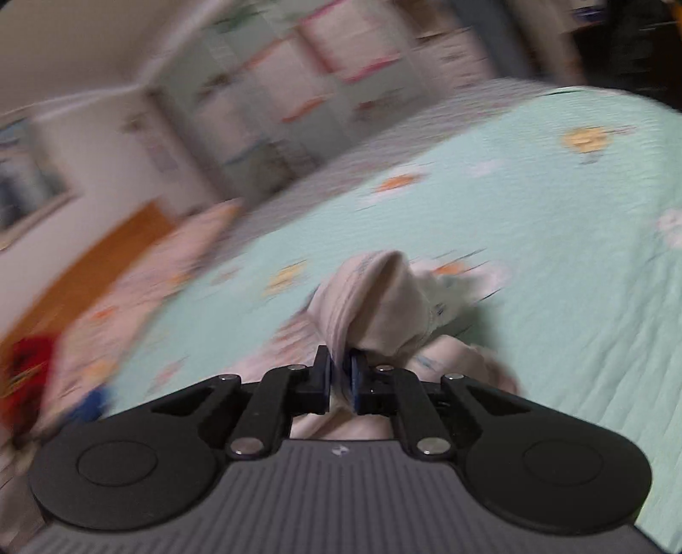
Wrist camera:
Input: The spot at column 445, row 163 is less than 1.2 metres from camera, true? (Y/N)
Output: Y.
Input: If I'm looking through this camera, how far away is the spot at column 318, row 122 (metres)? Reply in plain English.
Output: Estimated at 2.27 metres.
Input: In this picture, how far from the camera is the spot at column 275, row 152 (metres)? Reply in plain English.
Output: Somewhere near 2.48 metres.
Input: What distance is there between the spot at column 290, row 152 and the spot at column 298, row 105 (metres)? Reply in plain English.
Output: approx 0.41 metres
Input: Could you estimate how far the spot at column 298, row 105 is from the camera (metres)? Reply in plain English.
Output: The depth is 2.21 metres.
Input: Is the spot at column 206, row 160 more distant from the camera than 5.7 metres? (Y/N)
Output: N.
